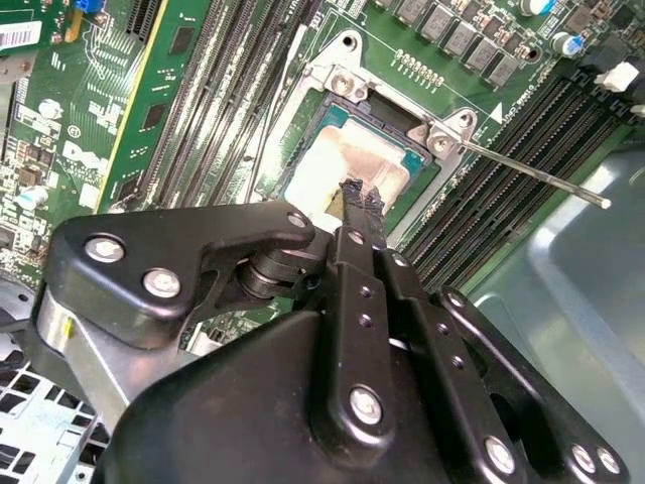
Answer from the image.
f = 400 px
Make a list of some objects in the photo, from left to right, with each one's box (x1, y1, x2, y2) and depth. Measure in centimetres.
green motherboard: [0, 0, 645, 287], 14.8 cm
perforated metal panel: [0, 335, 108, 484], 22.4 cm
white plastic connector: [595, 62, 639, 93], 13.6 cm

